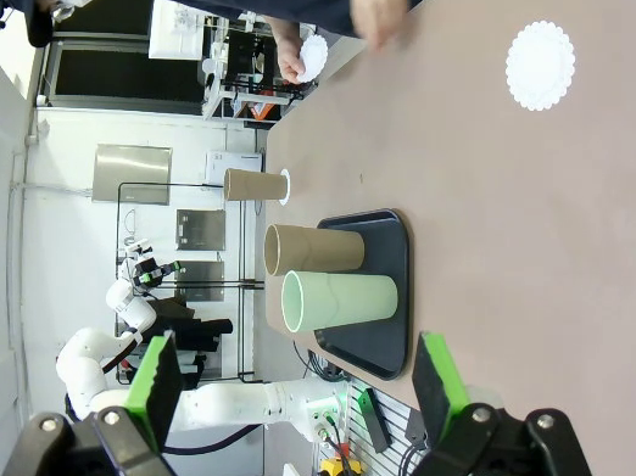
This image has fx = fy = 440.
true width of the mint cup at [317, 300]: 73 millimetres
